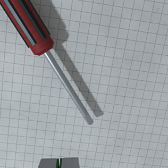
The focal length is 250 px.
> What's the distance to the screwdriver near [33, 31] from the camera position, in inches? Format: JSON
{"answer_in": 7.8}
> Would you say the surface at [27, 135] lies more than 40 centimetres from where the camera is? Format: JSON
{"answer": false}
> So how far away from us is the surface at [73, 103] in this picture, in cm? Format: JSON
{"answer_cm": 23.7}
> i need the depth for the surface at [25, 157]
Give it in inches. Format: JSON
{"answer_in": 9.7}
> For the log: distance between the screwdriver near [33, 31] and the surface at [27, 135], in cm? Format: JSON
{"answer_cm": 10.2}
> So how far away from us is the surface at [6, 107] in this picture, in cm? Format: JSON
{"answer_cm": 23.3}
